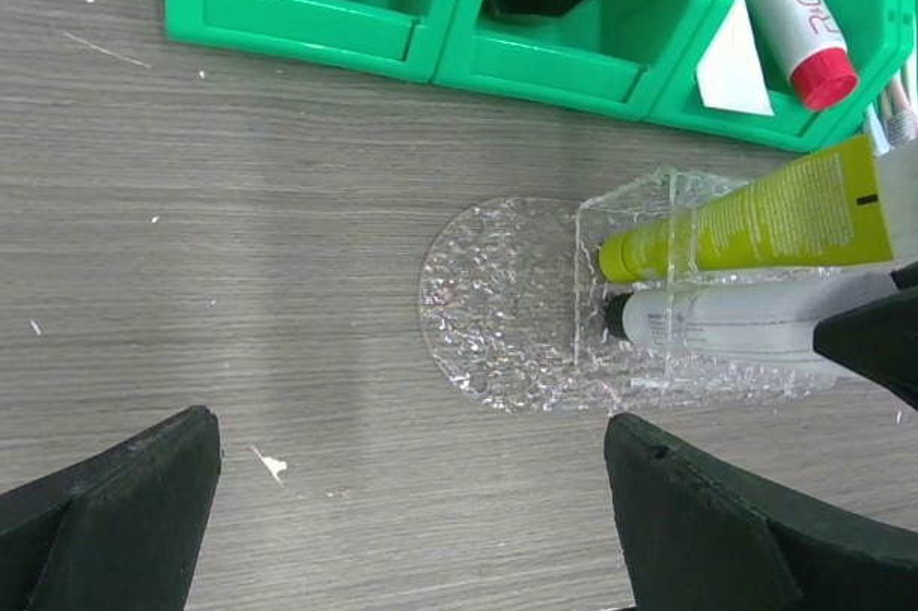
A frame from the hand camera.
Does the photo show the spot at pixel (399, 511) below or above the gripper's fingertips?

In the photo, the spot at pixel (399, 511) is below the gripper's fingertips.

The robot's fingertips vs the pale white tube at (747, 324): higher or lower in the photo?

The robot's fingertips are lower in the photo.

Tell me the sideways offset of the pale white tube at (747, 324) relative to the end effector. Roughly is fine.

Maybe 14 cm to the right.

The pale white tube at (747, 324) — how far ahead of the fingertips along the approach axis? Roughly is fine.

The pale white tube at (747, 324): 10 cm.

